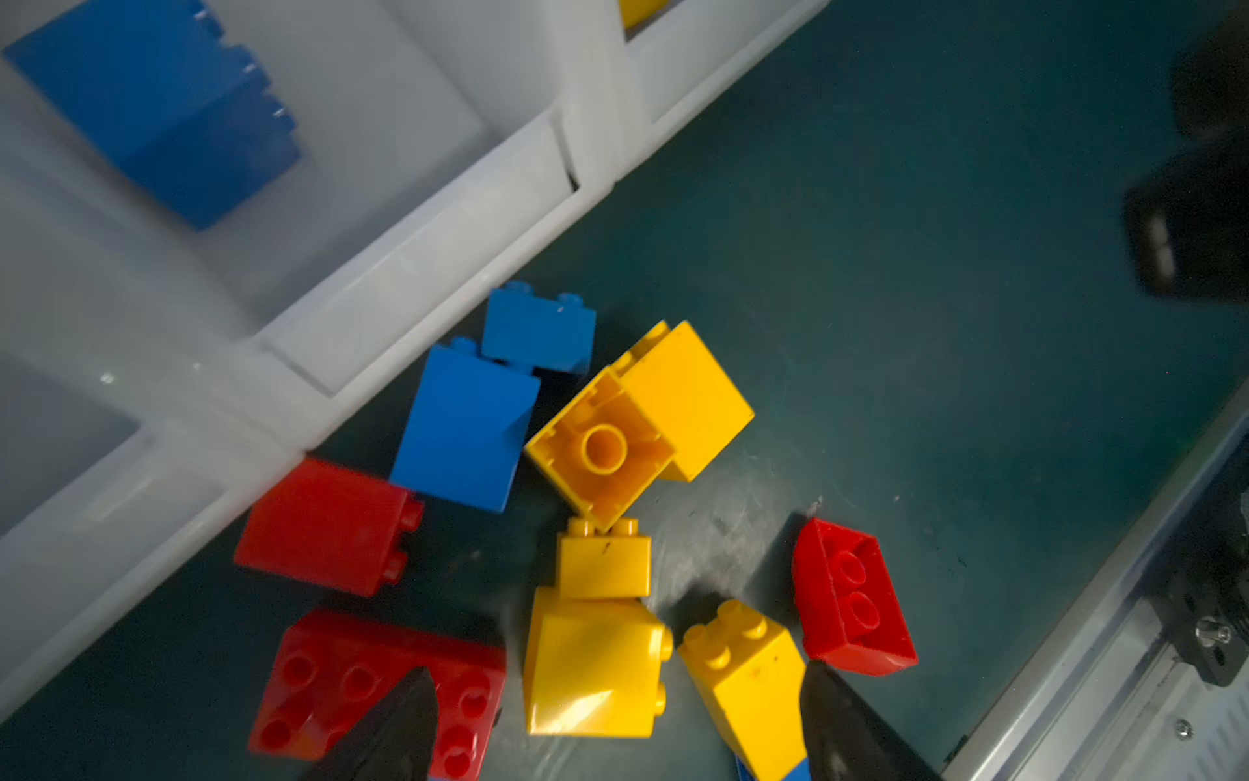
How much is the width of the blue lego near [462, 443]?
=> 0.032 m
how long is the thing, the blue brick near [540, 332]
=> 0.032 m
Can you estimate how wide the long red lego near [856, 632] actually is?
=> 0.039 m
I'm curious how wide the blue brick near [540, 332] is.
=> 0.019 m
Not the pixel distance, the real one: how far is the yellow brick near [592, 687] from the blue lego near [462, 443]?
=> 0.076 m
Which is the far one, the yellow brick near [592, 687] or the long red lego near [856, 632]?
=> the long red lego
